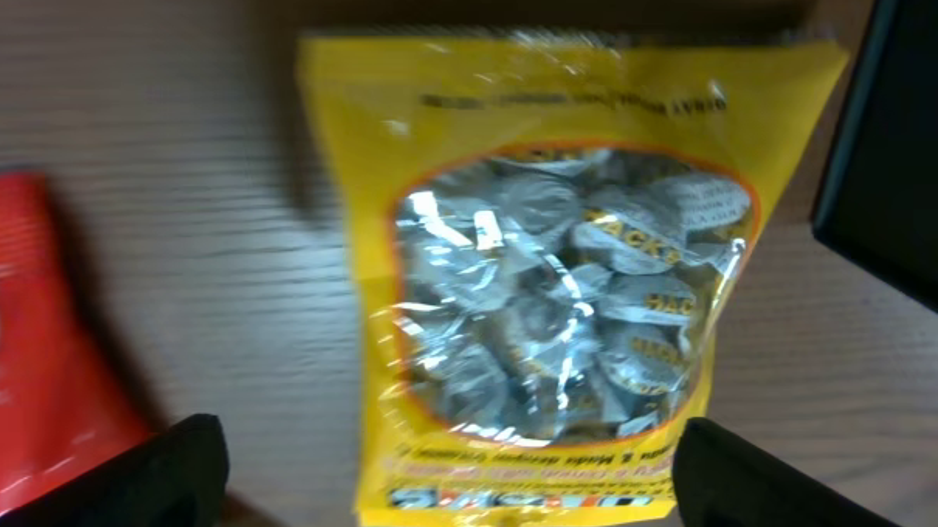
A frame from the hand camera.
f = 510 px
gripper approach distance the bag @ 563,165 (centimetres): 3.2
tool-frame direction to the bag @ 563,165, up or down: up
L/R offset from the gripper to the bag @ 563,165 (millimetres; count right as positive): 25
